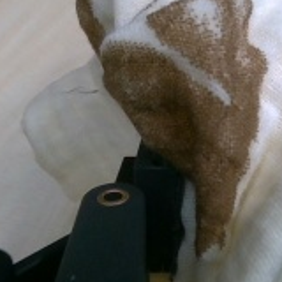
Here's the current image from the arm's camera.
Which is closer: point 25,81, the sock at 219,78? The sock at 219,78
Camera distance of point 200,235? About 0.08m
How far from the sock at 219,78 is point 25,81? About 0.15m
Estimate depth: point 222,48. About 0.07m
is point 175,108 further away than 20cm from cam No
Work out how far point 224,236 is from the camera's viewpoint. About 0.08m
